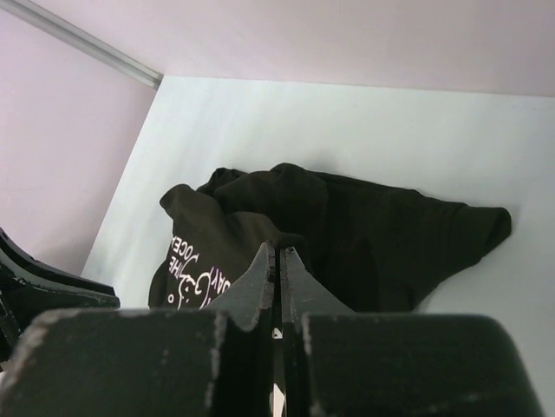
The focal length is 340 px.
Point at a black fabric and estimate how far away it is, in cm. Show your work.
Position in the image: (380, 245)
Edges: (174, 233), (499, 242)
Size in pixels = sqrt((499 - 174)**2 + (242 - 233)**2) = 325 px
Real size ~ 19.7 cm
Distance = focal length * real size / size in pixels = 340 * 19.7 / 325 = 20.6 cm
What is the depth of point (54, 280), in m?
0.298
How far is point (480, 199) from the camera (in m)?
0.185
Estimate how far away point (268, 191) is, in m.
0.218
